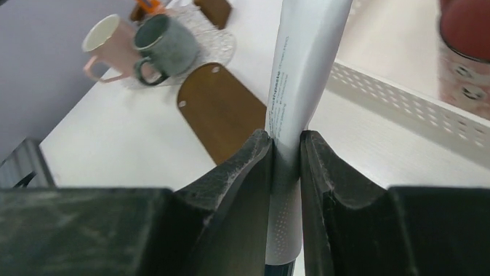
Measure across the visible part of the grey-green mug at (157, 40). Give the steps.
Physical size: about 10.7 cm
Endpoints: (147, 19), (174, 75)
Size in the image = sqrt((174 - 147)^2 + (75 - 19)^2) = 62 px
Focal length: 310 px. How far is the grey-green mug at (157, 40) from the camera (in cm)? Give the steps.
Distance = focal length * physical size / size in the image = 310 * 10.7 / 62 = 53.5 cm
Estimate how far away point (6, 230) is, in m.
0.031
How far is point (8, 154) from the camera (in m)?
0.694
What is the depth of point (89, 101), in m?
0.688
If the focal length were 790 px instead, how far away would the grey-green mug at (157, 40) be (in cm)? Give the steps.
Distance = focal length * physical size / size in the image = 790 * 10.7 / 62 = 136.3 cm
